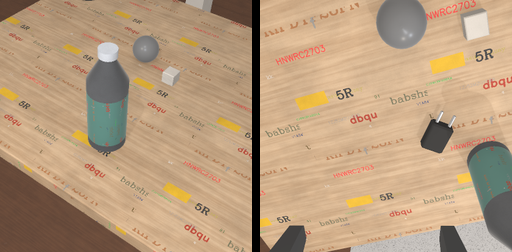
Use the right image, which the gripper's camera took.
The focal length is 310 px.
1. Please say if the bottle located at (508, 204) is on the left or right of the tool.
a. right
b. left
a
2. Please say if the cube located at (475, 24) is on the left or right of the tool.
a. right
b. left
a
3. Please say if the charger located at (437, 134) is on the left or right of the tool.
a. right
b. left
a
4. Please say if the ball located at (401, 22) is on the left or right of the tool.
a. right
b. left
a
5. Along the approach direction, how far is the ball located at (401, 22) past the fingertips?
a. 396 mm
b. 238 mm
b
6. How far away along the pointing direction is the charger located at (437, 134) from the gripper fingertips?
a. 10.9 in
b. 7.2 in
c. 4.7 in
a
